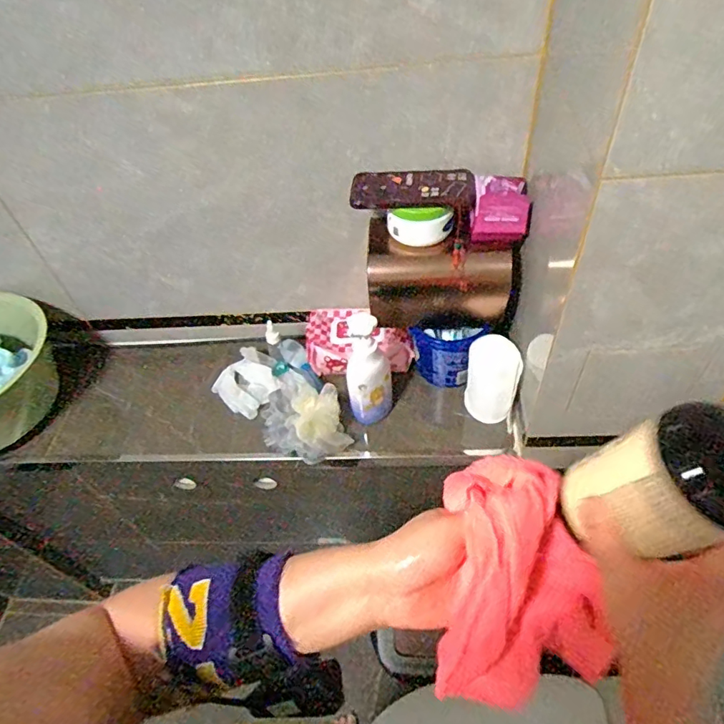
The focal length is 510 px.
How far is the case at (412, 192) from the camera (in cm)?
68.9
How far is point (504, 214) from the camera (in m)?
0.660
